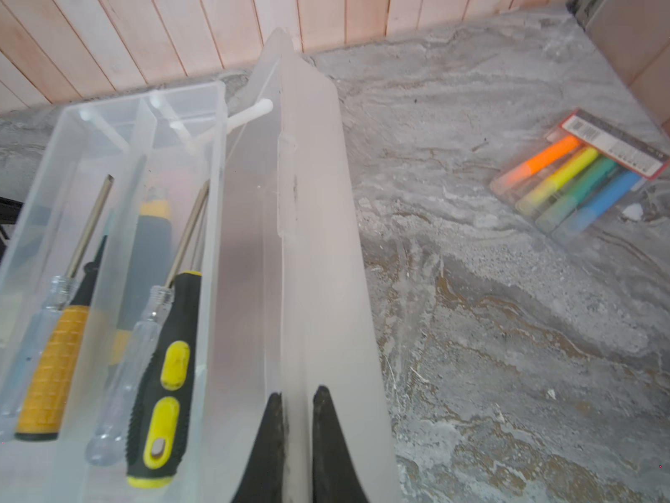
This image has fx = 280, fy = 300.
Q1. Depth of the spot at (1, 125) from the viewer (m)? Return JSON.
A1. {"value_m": 0.408}

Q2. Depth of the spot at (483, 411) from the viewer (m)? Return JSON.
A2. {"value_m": 0.257}

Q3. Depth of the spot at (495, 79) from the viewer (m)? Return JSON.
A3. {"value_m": 0.402}

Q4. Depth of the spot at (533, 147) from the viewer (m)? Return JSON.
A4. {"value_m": 0.354}

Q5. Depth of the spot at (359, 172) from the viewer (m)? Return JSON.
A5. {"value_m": 0.350}

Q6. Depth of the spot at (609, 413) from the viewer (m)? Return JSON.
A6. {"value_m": 0.259}

